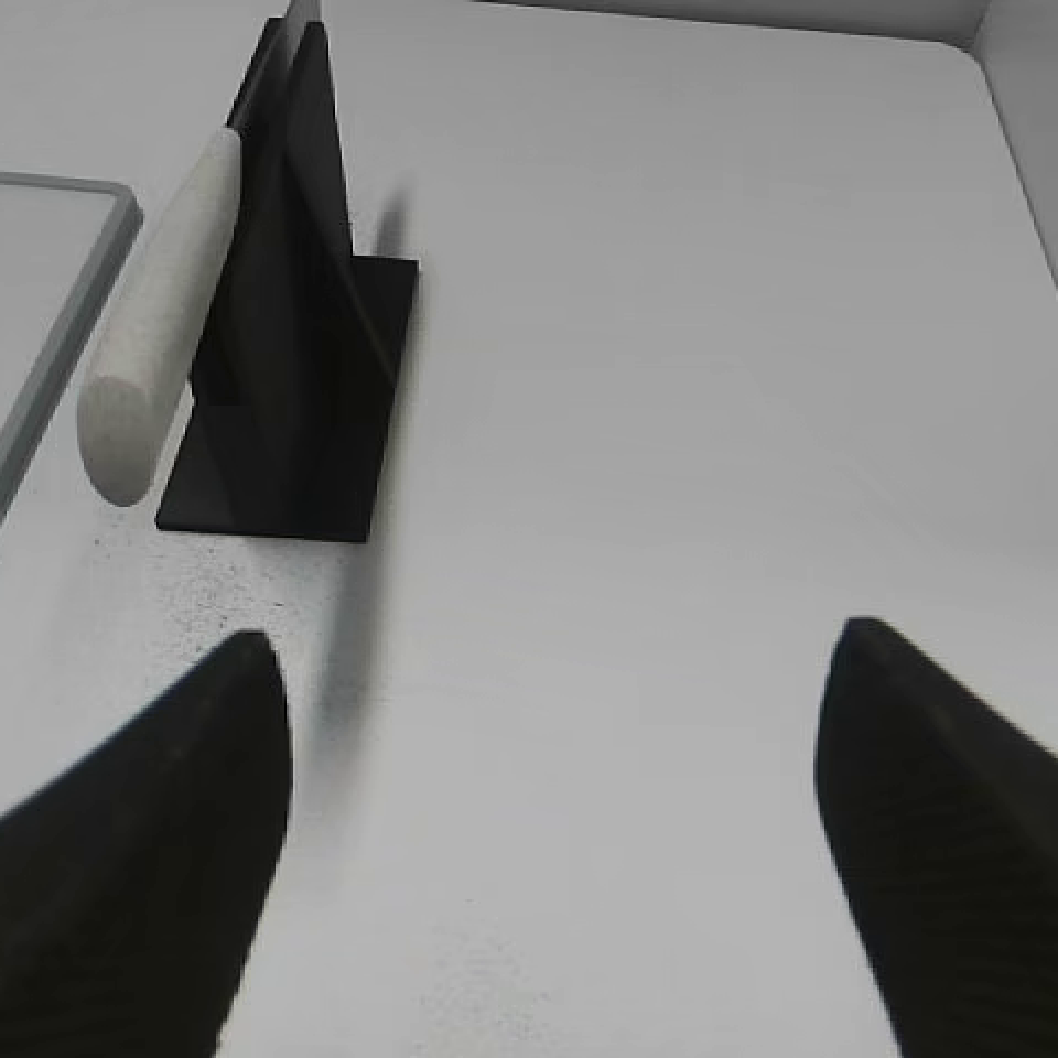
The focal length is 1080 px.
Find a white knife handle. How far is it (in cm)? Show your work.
Position in the image: (150, 340)
Endpoints: (118, 298), (201, 326)
Size in pixels = √((201 - 118)² + (326 - 298)²) = 88 px
Actual size ≈ 2.2 cm
Distance from the camera = focal length × actual size / size in pixels = 1080 × 2.2 / 88 = 27.0 cm
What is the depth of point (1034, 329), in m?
0.490
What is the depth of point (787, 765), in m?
0.359
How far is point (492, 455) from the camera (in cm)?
42.9
